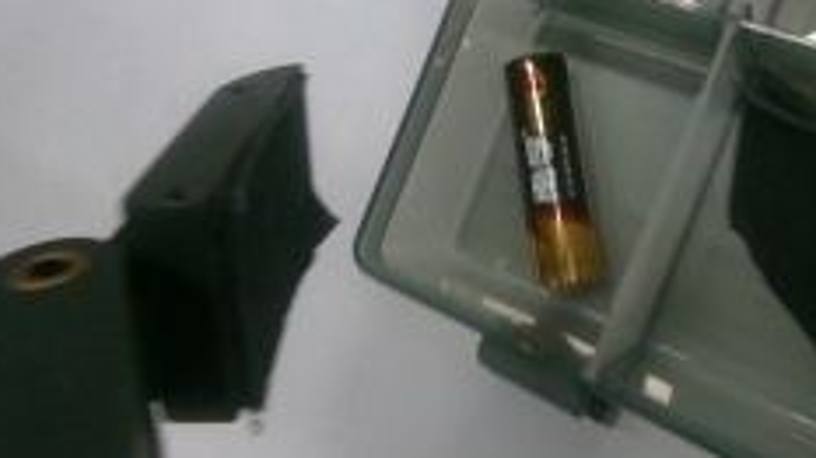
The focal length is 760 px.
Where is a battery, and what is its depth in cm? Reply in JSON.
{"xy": [548, 159], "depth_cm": 15.8}
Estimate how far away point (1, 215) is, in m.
0.244
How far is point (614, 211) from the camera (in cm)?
16.6
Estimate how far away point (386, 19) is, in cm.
19.6
